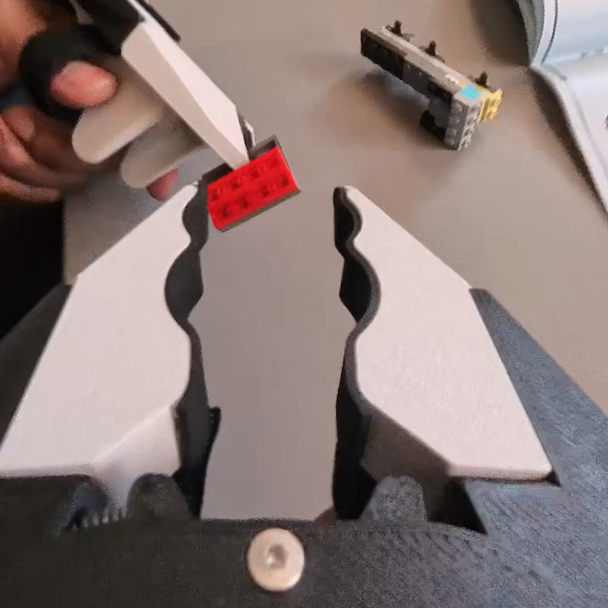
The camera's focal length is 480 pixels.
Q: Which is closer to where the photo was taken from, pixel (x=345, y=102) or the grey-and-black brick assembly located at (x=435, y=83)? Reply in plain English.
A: Out of pixel (x=345, y=102) and the grey-and-black brick assembly located at (x=435, y=83), closest to the camera is the grey-and-black brick assembly located at (x=435, y=83).
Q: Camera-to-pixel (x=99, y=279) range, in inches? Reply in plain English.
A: Pixel (x=99, y=279) appears at a camera distance of 3.6 inches.
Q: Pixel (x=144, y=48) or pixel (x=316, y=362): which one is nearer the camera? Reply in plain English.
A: Out of pixel (x=144, y=48) and pixel (x=316, y=362), closest to the camera is pixel (x=144, y=48).
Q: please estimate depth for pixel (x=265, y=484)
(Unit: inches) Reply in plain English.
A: Pixel (x=265, y=484) is at a depth of 7.9 inches.
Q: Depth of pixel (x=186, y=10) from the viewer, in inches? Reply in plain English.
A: The distance between the lens and pixel (x=186, y=10) is 11.6 inches.
